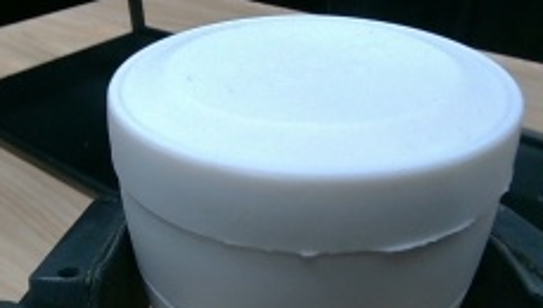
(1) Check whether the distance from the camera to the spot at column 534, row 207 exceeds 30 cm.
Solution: no
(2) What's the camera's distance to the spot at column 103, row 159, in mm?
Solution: 255 mm
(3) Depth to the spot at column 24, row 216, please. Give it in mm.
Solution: 229 mm
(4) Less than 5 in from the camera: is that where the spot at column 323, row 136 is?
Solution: yes
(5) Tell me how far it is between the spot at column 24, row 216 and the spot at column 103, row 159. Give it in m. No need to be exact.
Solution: 0.05 m
